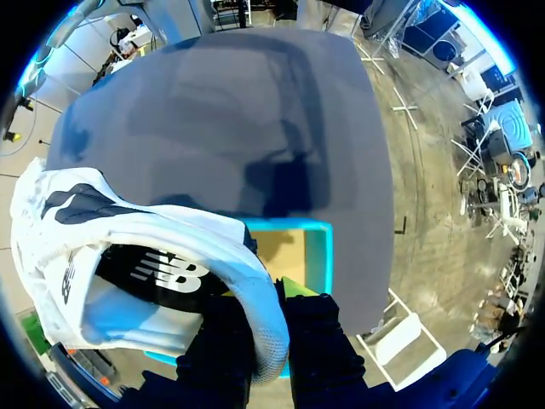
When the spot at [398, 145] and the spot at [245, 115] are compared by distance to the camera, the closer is the spot at [245, 115].
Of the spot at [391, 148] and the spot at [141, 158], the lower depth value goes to the spot at [141, 158].
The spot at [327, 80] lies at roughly 38.1 centimetres from the camera.
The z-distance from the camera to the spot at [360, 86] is 38.2 centimetres.
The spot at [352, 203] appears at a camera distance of 37.7 centimetres.
